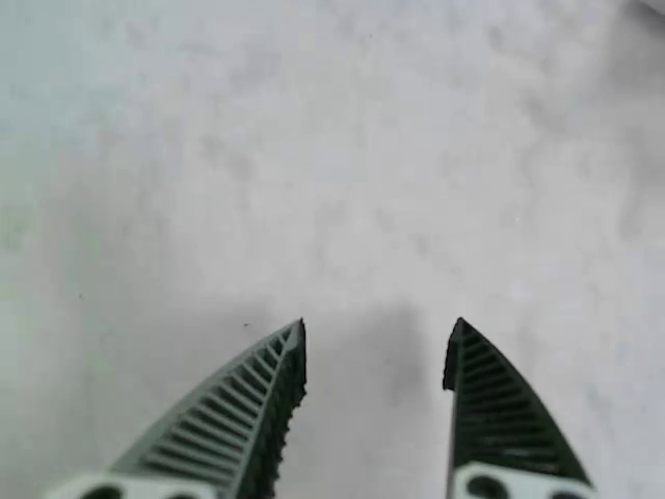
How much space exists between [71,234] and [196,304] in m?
0.053

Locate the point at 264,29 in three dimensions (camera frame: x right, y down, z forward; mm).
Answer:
(-24, -76, 164)

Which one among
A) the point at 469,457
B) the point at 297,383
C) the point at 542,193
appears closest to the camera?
the point at 469,457

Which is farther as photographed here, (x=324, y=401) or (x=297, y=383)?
(x=324, y=401)

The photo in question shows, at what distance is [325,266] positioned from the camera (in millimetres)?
148

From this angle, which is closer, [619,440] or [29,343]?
[619,440]

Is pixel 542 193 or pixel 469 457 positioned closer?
pixel 469 457

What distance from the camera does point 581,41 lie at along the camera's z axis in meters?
0.145

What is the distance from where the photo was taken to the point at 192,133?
0.532 feet

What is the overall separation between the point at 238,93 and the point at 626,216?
128mm

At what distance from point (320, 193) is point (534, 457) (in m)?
0.097

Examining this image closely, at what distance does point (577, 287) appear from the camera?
0.135 m

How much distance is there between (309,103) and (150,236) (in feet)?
0.229

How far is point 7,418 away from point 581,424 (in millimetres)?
180

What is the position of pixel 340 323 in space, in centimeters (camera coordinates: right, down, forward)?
(0.2, 2.3, 14.4)

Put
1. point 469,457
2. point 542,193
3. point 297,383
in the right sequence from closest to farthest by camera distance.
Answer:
point 469,457, point 297,383, point 542,193

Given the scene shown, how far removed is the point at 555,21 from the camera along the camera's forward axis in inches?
5.81

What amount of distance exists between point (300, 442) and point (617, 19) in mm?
162

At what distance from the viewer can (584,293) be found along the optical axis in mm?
134

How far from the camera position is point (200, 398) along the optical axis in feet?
0.310

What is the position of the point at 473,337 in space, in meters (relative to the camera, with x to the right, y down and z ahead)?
(0.034, 0.021, 0.113)

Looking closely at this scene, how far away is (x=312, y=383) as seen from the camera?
0.143m

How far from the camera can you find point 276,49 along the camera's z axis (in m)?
0.162
